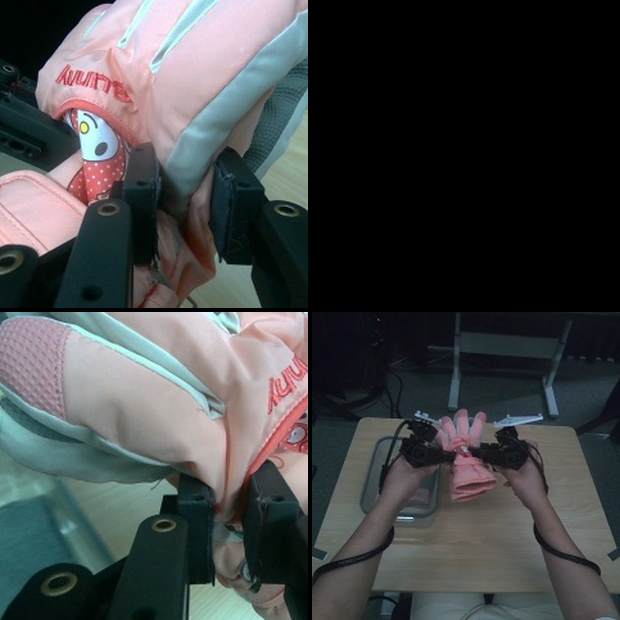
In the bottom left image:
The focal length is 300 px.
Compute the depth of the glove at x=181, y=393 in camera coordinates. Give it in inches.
The glove at x=181, y=393 sits about 3.0 inches away.
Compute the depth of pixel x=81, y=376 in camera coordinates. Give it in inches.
Pixel x=81, y=376 sits about 2.8 inches away.
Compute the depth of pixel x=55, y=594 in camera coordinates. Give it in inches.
Pixel x=55, y=594 sits about 2.2 inches away.
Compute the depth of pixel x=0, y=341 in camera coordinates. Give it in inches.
Pixel x=0, y=341 sits about 2.9 inches away.
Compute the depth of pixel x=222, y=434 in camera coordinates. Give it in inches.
Pixel x=222, y=434 sits about 3.1 inches away.
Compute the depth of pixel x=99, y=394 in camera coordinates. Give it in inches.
Pixel x=99, y=394 sits about 2.8 inches away.
